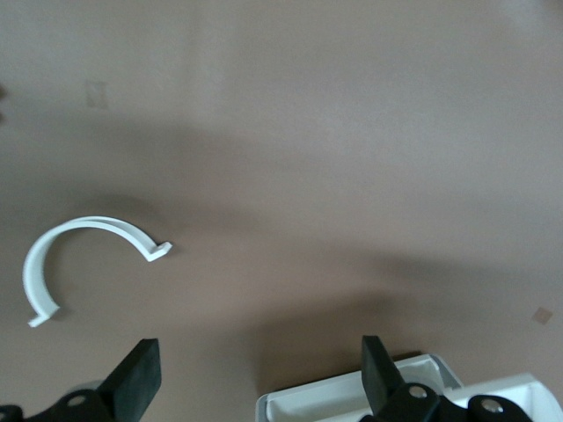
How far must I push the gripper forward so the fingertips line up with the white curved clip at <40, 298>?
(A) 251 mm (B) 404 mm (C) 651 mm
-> A
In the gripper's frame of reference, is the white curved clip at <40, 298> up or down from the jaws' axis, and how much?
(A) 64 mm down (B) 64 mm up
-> A
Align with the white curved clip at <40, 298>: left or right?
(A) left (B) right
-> A
